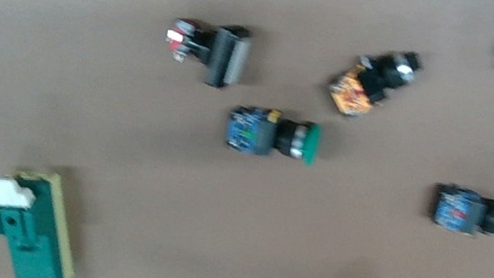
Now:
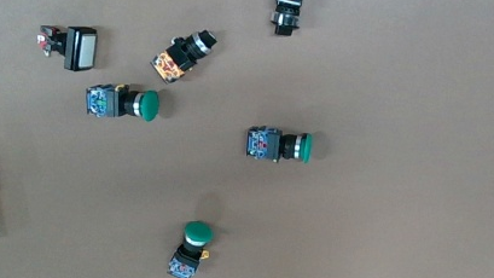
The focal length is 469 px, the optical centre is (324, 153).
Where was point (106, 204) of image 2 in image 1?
[222, 257]
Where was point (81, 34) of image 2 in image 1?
[237, 40]
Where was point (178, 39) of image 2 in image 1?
[370, 59]
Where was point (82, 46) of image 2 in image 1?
[234, 55]
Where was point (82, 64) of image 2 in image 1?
[229, 79]
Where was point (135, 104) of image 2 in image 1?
[296, 142]
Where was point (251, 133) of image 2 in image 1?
[444, 195]
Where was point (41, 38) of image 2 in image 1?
[175, 35]
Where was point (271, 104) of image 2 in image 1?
[473, 158]
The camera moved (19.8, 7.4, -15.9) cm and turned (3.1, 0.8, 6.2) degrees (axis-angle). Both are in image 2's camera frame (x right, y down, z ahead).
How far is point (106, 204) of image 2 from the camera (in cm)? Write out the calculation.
Match in image 1: (222, 257)
Lens distortion: small
With the camera's turn undone = (222, 257) rotated by (-3.1, -0.8, -6.2) degrees = (227, 295)
Parallax in x = 227 − 106 = 121 px
Pixels from centre = 227 − 324 = -97 px
Depth = (focal length × move right − pixels from centre × move ahead) ÷ parallax = (469 × 19.8 − (-97) × (-15.9)) ÷ 121 = (9286.2 − 1542.3) ÷ 121 = 7743.9 ÷ 121 = 64.0 cm
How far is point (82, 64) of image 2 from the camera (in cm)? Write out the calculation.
Match in image 1: (229, 79)
Lens distortion: small
With the camera's turn undone = (229, 79) rotated by (-3.1, -0.8, -6.2) degrees = (217, 116)
Parallax in x = 217 − 82 = 135 px
Pixels from centre = 217 − 324 = -107 px
Depth = (focal length × move right − pixels from centre × move ahead) ÷ parallax = (469 × 19.8 − (-107) × (-15.9)) ÷ 135 = (9286.2 − 1701.3) ÷ 135 = 7584.9 ÷ 135 = 56.2 cm
